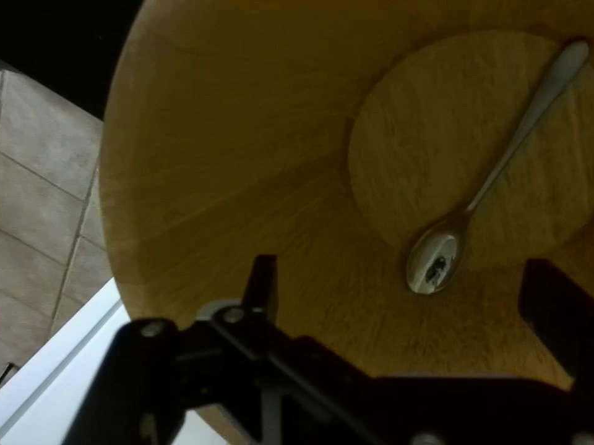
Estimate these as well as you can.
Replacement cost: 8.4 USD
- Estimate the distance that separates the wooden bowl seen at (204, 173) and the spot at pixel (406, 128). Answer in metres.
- ~0.138 m
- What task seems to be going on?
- The gripper seems to be picking up or putting down a spoon.
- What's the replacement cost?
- 8.4 USD
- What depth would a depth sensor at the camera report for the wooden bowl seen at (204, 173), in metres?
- ~0.195 m
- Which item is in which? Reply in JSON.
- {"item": "spoon", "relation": "in", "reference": "wooden bowl"}
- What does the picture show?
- A dark gripper is held over a large round wooden bowl with a metal spoon in it, with a tiled floor visible to the side.
